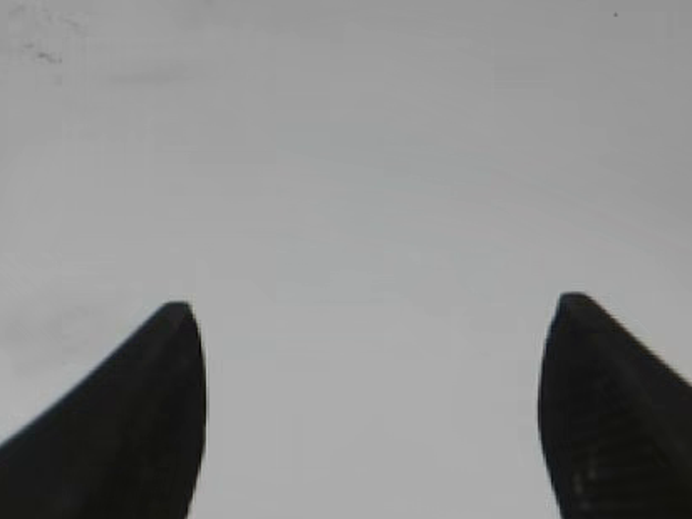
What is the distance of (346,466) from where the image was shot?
0.326 m

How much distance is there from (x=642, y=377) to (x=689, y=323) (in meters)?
0.303

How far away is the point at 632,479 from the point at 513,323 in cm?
27.9

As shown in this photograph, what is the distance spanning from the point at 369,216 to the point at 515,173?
81 mm

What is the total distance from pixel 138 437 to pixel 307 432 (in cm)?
24.4

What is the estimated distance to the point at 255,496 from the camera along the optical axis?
1.041 feet

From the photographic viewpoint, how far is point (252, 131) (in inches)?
16.27

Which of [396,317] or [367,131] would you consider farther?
[367,131]

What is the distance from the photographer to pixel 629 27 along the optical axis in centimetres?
47.9

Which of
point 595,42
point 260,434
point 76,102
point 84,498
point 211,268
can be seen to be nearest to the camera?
point 84,498

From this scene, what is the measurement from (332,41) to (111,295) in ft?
0.628

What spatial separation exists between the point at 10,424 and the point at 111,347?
0.148 ft

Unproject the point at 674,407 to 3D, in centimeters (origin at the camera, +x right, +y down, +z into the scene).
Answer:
(3.5, 1.6, 8.9)

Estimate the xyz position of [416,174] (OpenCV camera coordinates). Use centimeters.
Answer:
(3.5, -4.2, 40.6)

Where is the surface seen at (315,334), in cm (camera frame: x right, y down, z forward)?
(-1.3, 3.2, 35.5)

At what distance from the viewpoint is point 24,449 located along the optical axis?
0.084 m

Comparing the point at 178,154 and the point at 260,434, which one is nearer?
the point at 260,434

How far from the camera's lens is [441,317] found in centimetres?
36.4

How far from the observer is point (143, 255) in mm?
370

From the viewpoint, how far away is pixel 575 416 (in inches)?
4.19

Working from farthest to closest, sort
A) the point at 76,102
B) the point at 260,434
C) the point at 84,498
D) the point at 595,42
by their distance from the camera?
the point at 595,42
the point at 76,102
the point at 260,434
the point at 84,498

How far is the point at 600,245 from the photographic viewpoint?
39.1 cm

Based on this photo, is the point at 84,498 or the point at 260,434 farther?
the point at 260,434
